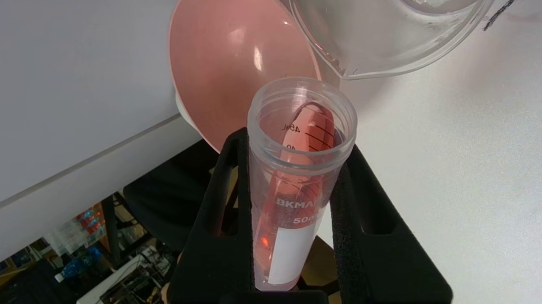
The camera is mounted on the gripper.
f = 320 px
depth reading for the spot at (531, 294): 259 mm
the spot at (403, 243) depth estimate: 76 mm
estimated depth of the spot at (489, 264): 269 mm
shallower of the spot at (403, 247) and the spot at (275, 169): the spot at (403, 247)
